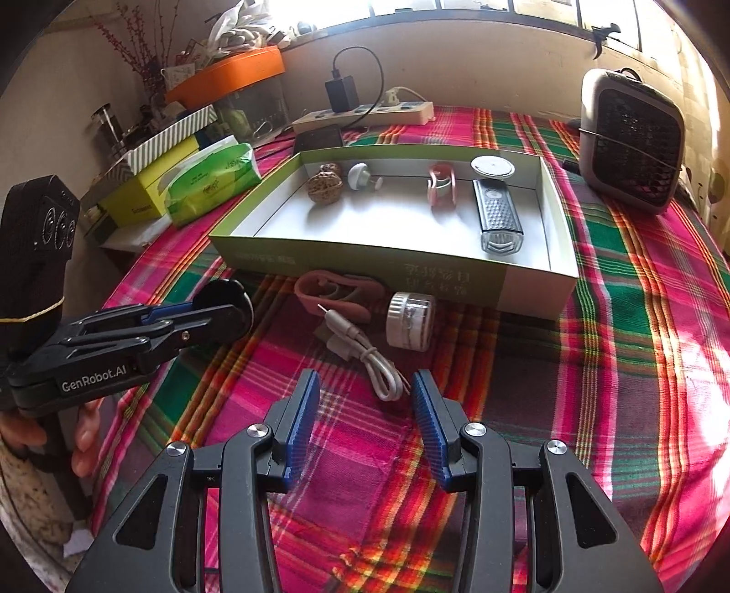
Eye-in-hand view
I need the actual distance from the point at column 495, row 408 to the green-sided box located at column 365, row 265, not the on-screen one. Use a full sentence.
The actual distance between the point at column 495, row 408 and the green-sided box located at column 365, row 265 is close to 9.7 cm.

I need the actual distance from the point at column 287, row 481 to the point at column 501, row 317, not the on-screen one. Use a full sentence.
The actual distance between the point at column 287, row 481 and the point at column 501, row 317 is close to 12.6 cm.

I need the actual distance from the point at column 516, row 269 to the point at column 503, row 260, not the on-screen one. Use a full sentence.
The actual distance between the point at column 516, row 269 and the point at column 503, row 260 is close to 5.3 cm.

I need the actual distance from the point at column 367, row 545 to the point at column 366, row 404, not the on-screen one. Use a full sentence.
The actual distance between the point at column 367, row 545 and the point at column 366, row 404 is close to 6.7 cm.

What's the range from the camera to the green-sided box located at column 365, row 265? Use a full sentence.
The green-sided box located at column 365, row 265 is at a depth of 14.9 cm.

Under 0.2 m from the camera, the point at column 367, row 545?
Yep

